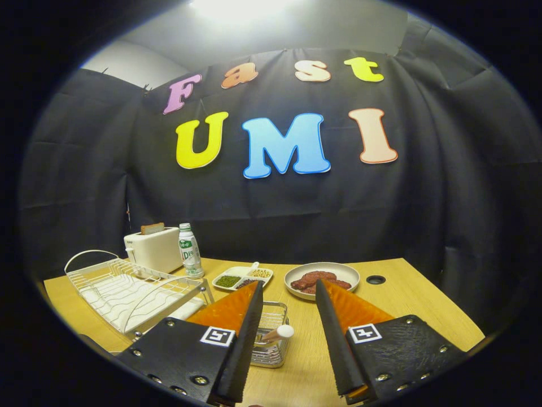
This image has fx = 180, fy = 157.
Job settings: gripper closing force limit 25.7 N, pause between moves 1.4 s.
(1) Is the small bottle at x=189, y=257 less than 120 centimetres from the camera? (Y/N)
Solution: Y
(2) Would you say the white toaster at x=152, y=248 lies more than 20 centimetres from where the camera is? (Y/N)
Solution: Y
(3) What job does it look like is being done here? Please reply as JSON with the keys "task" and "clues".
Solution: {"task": "probably handling or preparing food at a table", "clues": ["bread in a toaster", "dish of reddish-brown food", "divided dish of food", "small wire basket near the gripper"]}
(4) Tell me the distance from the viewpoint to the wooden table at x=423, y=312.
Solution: The z-distance from the camera to the wooden table at x=423, y=312 is 20.0 centimetres.
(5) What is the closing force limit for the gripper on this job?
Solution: 25.7 N
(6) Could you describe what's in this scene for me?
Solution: A two-fingered gripper reaches over a wooden table set with a white wire rack, a white toaster with bread in it, a bottle, a small wire basket, a divided dish of food and a round dish holding reddish-brown pieces that look like meat. Behind the table hangs a black cloth with large colourful letters spelling "Fast UMI".
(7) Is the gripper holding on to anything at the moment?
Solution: Nothing visible; its jaws are open
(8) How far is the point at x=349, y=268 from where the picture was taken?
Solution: The depth of the point at x=349, y=268 is 46.0 centimetres.
